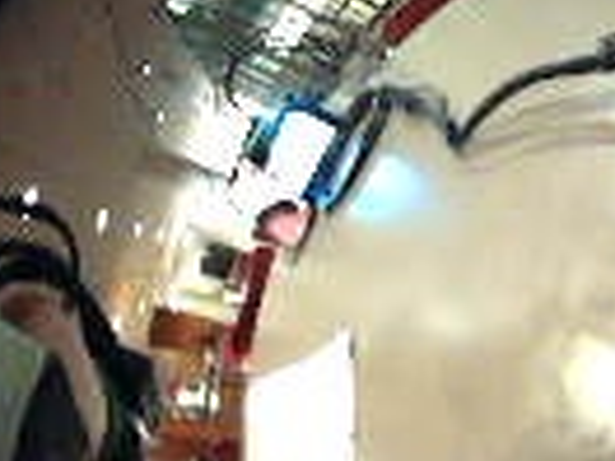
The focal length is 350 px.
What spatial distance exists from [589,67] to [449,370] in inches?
5.33

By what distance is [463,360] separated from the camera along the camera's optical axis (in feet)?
0.414

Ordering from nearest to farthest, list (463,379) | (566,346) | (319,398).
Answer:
(566,346)
(463,379)
(319,398)

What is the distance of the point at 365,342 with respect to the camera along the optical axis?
218mm

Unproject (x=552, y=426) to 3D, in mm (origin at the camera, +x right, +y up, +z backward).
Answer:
(69, -56, -75)

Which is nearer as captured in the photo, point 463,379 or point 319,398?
point 463,379

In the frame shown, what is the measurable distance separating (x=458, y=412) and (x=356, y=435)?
90mm

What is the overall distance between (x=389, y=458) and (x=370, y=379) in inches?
2.10

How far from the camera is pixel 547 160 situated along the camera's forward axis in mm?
131

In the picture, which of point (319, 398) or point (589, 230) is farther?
point (319, 398)

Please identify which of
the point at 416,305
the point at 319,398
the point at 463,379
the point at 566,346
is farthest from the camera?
the point at 319,398

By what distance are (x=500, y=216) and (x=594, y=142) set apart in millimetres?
53

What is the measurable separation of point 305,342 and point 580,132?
0.286m

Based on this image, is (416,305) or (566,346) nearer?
(566,346)

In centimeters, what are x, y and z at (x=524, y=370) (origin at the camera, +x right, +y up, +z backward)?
(7.0, -4.5, -9.5)

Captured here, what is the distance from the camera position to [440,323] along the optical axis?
5.98 inches

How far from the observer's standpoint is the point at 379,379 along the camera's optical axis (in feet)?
0.602

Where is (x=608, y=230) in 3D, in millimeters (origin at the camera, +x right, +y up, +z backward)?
(93, 6, -87)

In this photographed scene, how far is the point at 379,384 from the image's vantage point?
181mm

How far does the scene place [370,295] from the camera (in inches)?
9.43

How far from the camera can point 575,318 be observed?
0.277 feet

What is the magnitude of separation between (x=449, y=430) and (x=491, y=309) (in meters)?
0.053

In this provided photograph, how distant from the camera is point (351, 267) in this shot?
0.974 feet
